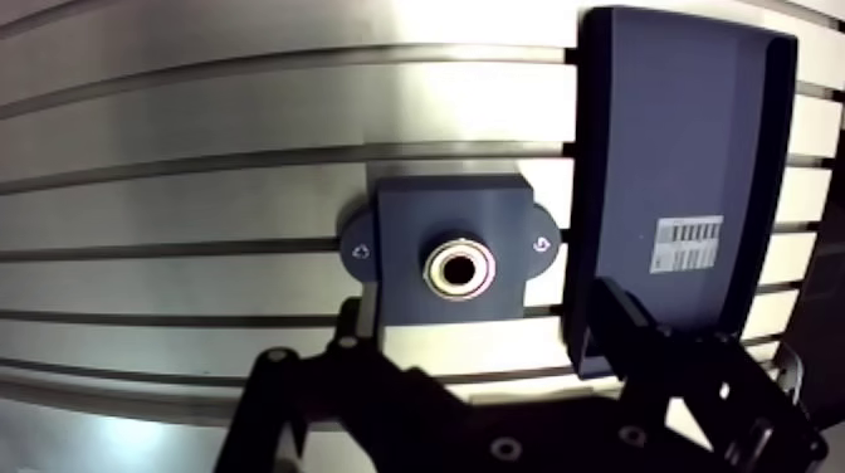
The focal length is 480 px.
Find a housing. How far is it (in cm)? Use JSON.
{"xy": [450, 208], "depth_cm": 22.7}
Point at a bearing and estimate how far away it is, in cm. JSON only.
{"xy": [457, 269], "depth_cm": 23.7}
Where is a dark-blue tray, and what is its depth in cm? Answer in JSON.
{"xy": [679, 137], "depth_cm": 23.2}
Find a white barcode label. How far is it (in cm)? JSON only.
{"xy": [692, 243], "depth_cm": 25.9}
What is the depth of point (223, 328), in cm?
28.3
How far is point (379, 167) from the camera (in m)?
0.243
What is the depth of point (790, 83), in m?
0.194
